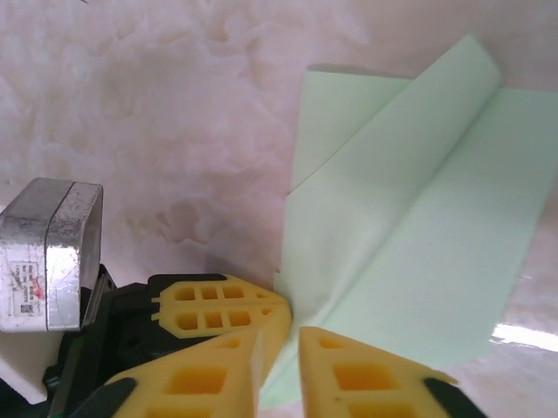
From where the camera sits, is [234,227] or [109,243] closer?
[234,227]

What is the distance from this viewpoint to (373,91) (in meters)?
0.131

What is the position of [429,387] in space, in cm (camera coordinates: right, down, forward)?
(2.7, 3.1, 6.0)

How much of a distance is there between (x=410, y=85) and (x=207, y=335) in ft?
0.413

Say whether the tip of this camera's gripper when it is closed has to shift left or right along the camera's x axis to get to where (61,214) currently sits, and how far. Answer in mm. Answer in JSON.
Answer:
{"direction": "left", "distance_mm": 67}

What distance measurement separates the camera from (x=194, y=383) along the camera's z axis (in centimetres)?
7.2

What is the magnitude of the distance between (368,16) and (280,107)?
0.050 metres

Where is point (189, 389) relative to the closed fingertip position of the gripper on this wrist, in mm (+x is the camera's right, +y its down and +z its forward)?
(-20, 2, -21)

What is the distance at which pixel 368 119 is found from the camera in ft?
0.441

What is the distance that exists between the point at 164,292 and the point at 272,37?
0.411 ft

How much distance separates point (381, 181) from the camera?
0.451ft

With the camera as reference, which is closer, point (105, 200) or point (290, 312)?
point (290, 312)

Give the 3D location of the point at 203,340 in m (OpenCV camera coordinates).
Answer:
(-0.031, 0.052, 0.139)

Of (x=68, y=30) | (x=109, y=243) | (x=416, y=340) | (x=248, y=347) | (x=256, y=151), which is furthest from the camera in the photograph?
(x=109, y=243)

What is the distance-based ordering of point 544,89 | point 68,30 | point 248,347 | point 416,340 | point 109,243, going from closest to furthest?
point 248,347
point 544,89
point 416,340
point 68,30
point 109,243

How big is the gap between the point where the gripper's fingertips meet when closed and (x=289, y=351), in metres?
0.077

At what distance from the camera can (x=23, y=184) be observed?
317mm

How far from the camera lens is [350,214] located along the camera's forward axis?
147 mm

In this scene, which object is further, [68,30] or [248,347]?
[68,30]

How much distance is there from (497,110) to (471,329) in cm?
8.2

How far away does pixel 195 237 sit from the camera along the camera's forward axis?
204mm

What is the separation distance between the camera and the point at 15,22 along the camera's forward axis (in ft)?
0.845

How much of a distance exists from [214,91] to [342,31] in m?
0.070

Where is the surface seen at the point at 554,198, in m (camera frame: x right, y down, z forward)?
(0.088, -0.005, 0.109)

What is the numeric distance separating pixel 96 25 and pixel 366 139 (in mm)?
185

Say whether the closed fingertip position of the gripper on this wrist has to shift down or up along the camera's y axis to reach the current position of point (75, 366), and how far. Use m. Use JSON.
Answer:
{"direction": "down", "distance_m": 0.024}

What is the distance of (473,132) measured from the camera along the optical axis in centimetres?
11.6
